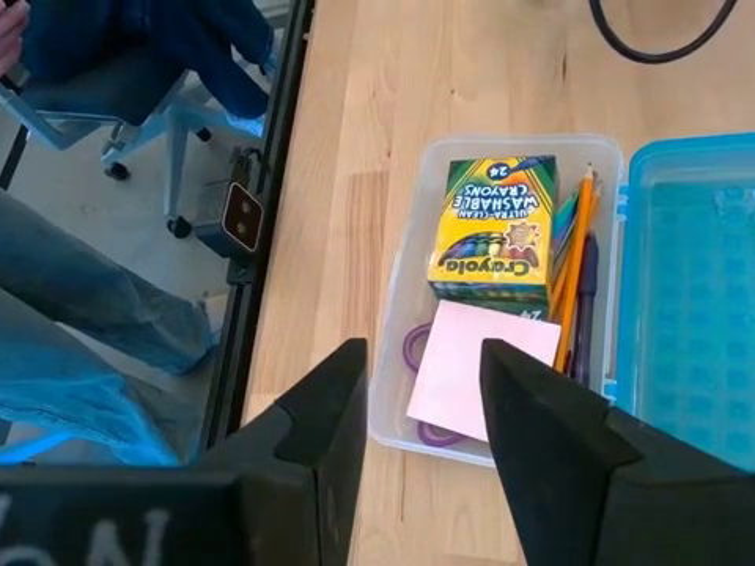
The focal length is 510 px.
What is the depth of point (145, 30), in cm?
100.3
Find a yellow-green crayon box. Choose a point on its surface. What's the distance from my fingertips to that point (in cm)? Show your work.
Where the fingertips would meet: at (422, 369), depth: about 10.9 cm
Yellow-green crayon box: at (494, 228), depth: about 31.8 cm
Ahead = object depth - fingertip depth = 31.8 - 10.9 = 20.9 cm
Right of the fingertips: about 6.5 cm
Down from the fingertips: about -5.2 cm
Total distance = sqrt(ahead^2 + right^2 + down^2) = sqrt(20.9^2 + 6.5^2 + (-5.2)^2) = 22.5 cm
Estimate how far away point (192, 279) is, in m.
1.34
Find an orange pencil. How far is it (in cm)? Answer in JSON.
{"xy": [582, 225], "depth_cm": 32.4}
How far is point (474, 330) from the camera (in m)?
0.32
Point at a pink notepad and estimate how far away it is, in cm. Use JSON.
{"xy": [445, 406], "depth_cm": 30.4}
